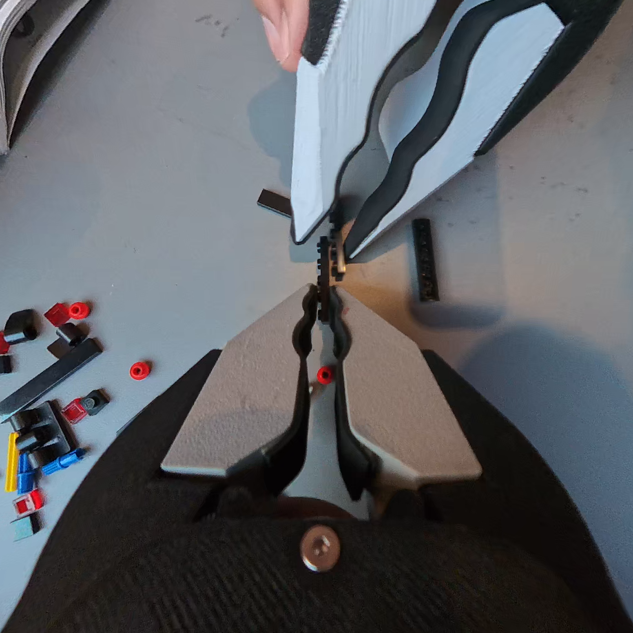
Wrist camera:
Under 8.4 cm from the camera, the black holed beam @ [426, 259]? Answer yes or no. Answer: No
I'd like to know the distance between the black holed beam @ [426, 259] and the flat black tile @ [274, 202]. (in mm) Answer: I'd say 77 mm.
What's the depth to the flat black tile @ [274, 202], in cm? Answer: 15.8 cm or so.
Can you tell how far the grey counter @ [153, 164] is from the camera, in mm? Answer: The depth is 162 mm.
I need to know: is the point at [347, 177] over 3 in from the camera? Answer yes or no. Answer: Yes
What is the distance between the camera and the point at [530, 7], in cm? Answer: About 9.3 cm from the camera.
